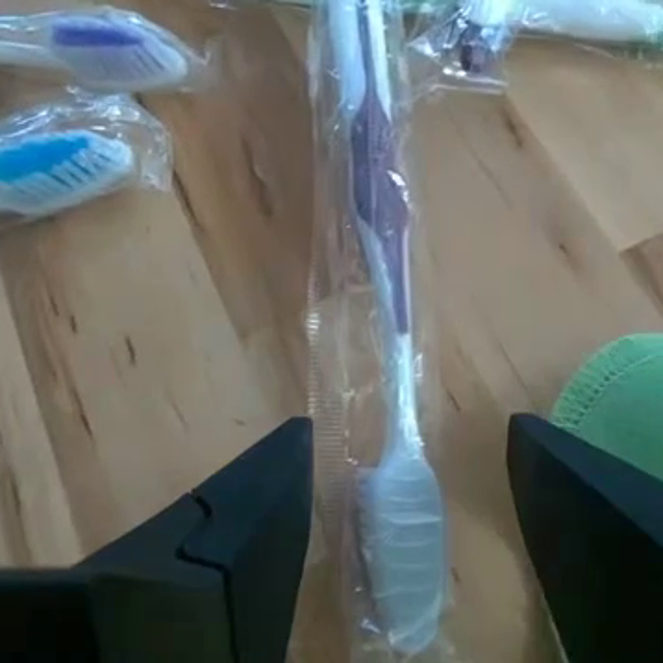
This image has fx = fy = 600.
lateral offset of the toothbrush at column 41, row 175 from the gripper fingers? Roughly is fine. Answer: Left 8 centimetres
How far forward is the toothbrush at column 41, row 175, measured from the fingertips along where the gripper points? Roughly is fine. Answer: 4 centimetres
